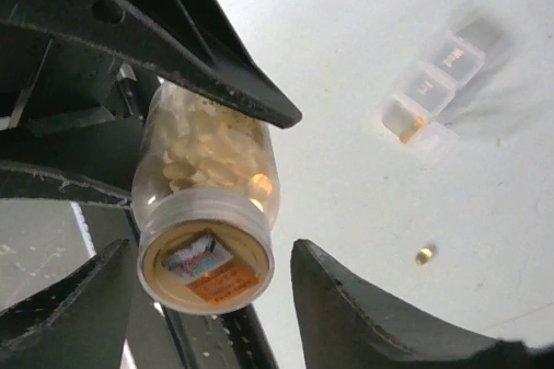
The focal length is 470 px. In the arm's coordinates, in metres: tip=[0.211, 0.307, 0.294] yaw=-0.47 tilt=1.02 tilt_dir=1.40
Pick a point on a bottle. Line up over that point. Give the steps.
Bottle: pixel (205, 180)
Going straight down, the gripper lands at: (212, 246)
Offset right in the picture ≈ 0.002 m
Offset up in the picture ≈ 0.020 m
Picture right, in the arm's axes = (cos(yaw), sin(yaw)) = (cos(-0.47), sin(-0.47)) = (0.892, -0.453)
Picture up, in the arm's axes = (-sin(yaw), cos(yaw)) = (0.453, 0.892)
Move = offset right * picture right + offset up * picture up = 0.002 * (0.892, -0.453) + 0.020 * (0.453, 0.892) = (0.011, 0.017) m
New position = tip + move = (0.211, 0.307) + (0.011, 0.017) = (0.222, 0.324) m
Distance to move = sqrt(0.011^2 + 0.017^2) = 0.02025 m
Lined up before the move (within 0.02 m)? 0.02025 >= 0.02, so no
